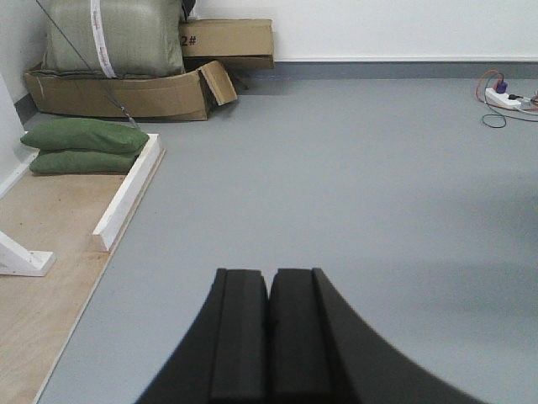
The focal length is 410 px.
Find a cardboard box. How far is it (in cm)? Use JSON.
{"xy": [186, 97], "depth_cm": 207.9}
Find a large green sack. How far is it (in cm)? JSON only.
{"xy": [139, 29], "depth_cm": 192.9}
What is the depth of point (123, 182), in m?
1.576
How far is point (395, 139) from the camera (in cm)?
198.0
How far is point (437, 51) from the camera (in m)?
2.470
